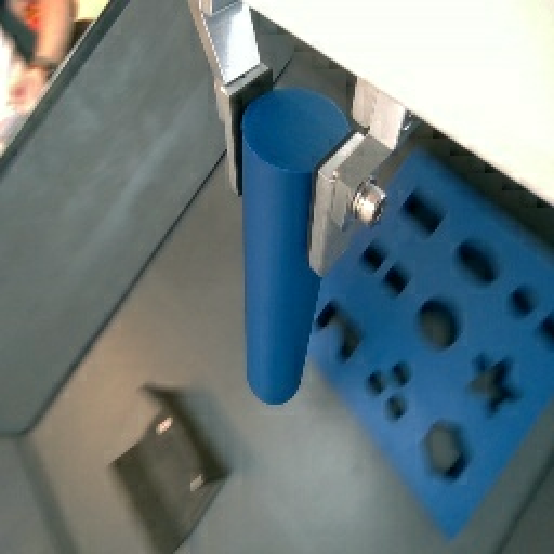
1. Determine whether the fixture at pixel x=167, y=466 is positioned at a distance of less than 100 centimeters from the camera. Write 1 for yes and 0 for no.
1
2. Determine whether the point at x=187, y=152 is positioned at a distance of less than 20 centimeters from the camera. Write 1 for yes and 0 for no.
0
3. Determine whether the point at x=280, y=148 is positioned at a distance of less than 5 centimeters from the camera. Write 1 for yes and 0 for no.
0
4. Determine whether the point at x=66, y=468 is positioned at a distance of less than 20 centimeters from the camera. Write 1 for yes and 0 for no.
0
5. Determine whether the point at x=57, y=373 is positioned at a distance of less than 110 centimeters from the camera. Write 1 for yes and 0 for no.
1
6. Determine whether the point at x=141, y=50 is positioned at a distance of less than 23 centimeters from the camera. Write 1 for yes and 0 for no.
0
